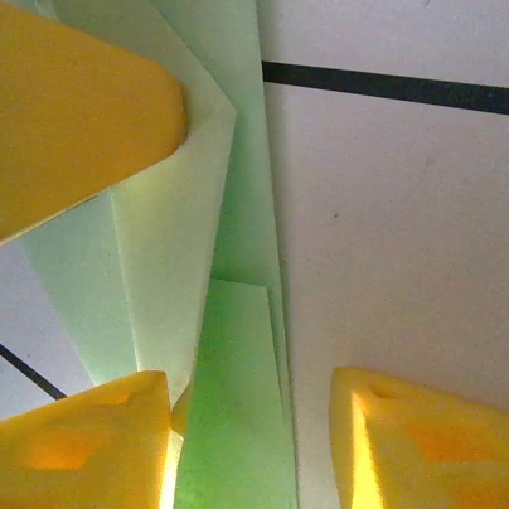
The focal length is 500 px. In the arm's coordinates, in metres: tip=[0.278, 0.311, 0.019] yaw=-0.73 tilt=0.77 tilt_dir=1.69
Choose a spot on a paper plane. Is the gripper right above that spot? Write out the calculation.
Paper plane: at (200, 5)
Where the gripper would land: (274, 382)
Error right in the image ~ -0.015 m
Error up in the image ~ 0.079 m
Image right, in the arm's axes = (cos(yaw), sin(yaw)) = (cos(-0.73), sin(-0.73)) = (0.745, -0.667)
Image up, in the arm's axes = (-sin(yaw), cos(yaw)) = (0.667, 0.745)
Move = error right * image right + error up * image up = -0.015 * (0.745, -0.667) + 0.079 * (0.667, 0.745) = (0.042, 0.069) m
Target = tip + move = (0.278, 0.311) + (0.042, 0.069) = (0.320, 0.380) m
Distance to move = sqrt(0.042**2 + 0.069**2) = 0.081 m
Lined up (within 0.02 m)? 0.081 >= 0.02, so no
